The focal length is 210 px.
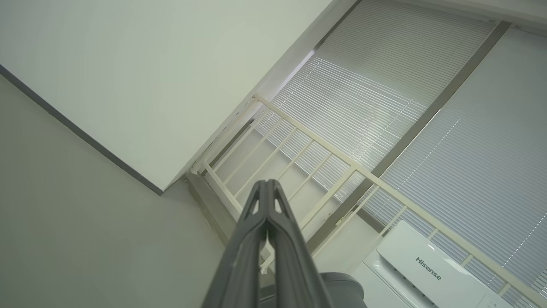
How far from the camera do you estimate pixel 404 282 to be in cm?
43.5

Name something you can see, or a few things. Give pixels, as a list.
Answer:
- railing (325,143)

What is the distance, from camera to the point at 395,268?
445 mm

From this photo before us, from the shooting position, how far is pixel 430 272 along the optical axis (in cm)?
42.8
